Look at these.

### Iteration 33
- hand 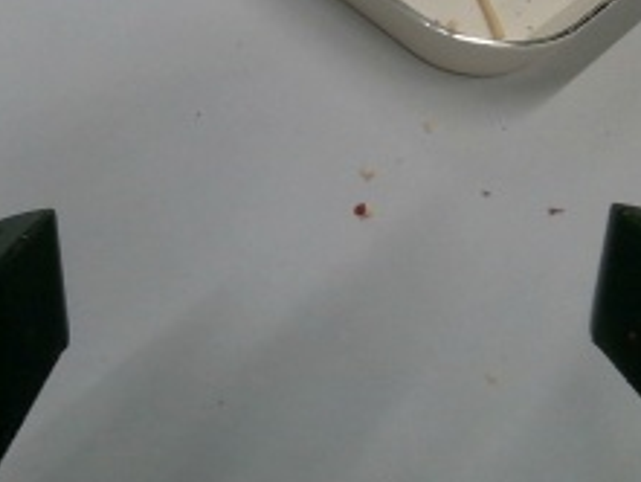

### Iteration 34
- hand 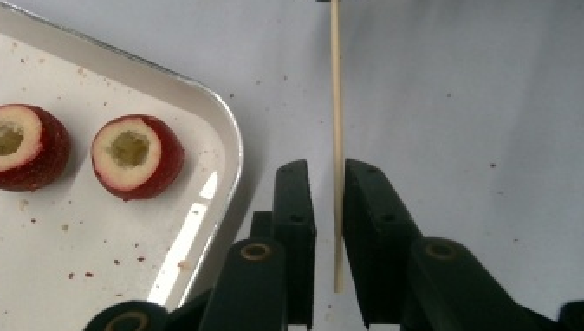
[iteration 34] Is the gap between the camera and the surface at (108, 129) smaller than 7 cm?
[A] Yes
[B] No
[B] No

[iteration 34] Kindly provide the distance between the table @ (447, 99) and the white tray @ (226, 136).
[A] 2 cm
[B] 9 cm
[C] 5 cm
[B] 9 cm

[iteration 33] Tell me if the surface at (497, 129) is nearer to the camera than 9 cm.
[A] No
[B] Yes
[A] No

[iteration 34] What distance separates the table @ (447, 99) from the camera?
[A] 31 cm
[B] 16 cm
[B] 16 cm

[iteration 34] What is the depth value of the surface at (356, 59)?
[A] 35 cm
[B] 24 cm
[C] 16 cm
[C] 16 cm

